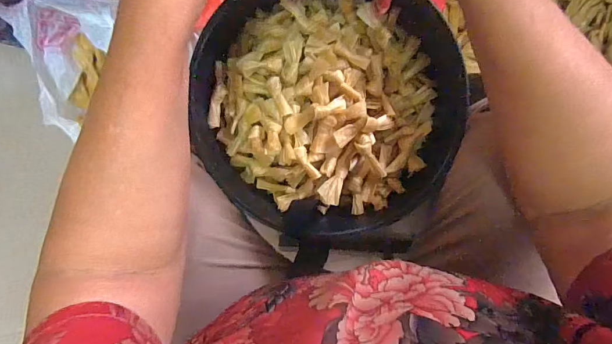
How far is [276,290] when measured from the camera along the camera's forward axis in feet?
0.916

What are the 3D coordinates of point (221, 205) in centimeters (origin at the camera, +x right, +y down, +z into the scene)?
(-8.9, 3.5, 39.8)

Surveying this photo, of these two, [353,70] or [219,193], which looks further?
[353,70]

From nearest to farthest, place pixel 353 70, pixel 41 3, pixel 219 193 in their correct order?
pixel 219 193 < pixel 353 70 < pixel 41 3

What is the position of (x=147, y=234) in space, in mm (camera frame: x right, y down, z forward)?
(-109, 43, 263)

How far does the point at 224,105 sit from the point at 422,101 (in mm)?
252

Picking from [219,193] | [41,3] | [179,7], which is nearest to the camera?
[179,7]

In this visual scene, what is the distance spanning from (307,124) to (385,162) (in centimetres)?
11.4

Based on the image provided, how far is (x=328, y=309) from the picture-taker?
0.783ft

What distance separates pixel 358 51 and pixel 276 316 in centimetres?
33.1

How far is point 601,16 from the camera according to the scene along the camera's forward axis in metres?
0.676

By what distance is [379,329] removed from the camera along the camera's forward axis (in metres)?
0.246

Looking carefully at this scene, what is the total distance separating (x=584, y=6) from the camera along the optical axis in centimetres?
66.5

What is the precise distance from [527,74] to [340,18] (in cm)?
27.0

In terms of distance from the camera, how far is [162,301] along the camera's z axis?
0.284 metres

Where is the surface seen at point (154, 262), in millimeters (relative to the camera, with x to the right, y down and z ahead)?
(-109, 65, 275)

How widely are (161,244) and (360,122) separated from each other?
0.839 ft

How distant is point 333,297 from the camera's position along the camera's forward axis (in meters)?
0.249

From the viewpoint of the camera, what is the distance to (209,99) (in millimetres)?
452

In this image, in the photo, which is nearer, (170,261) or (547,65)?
(547,65)

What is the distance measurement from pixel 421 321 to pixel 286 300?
0.090 meters

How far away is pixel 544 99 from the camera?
0.783 ft
